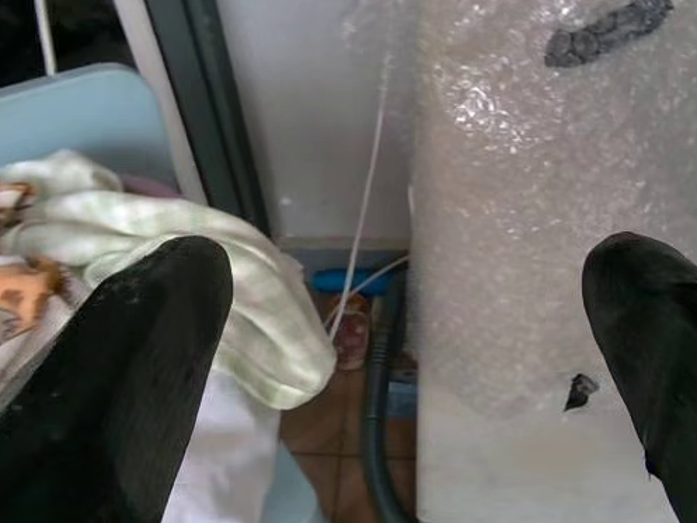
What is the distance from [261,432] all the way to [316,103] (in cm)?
66.3

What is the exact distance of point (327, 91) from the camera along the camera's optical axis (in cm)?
89.8

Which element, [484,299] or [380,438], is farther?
[380,438]

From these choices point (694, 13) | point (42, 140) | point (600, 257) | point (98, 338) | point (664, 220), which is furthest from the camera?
point (42, 140)

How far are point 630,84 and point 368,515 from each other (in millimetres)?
781

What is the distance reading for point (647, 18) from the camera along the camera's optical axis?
23.8 centimetres

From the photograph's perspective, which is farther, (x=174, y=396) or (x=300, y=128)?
(x=300, y=128)

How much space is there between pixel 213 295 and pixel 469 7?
0.214m

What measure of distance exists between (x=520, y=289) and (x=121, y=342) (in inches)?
12.10

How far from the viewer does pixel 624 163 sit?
280 mm

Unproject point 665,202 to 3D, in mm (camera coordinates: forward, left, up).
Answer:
(287, -166, 31)

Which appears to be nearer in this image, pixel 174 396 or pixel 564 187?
pixel 174 396

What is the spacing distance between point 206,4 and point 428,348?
0.661m

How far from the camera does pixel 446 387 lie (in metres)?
0.425

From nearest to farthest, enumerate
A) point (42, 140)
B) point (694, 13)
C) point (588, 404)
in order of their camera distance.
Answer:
point (694, 13) < point (588, 404) < point (42, 140)

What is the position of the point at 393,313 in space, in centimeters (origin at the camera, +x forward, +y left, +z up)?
(96.5, -7.7, -8.6)

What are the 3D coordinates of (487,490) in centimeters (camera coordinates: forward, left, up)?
(61.6, -15.0, -24.6)

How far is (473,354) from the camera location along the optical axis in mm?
390

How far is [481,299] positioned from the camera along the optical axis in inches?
14.14

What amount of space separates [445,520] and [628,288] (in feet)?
2.448

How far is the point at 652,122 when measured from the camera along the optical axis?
0.264 meters

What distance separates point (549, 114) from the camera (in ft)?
0.901

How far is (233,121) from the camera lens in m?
0.937
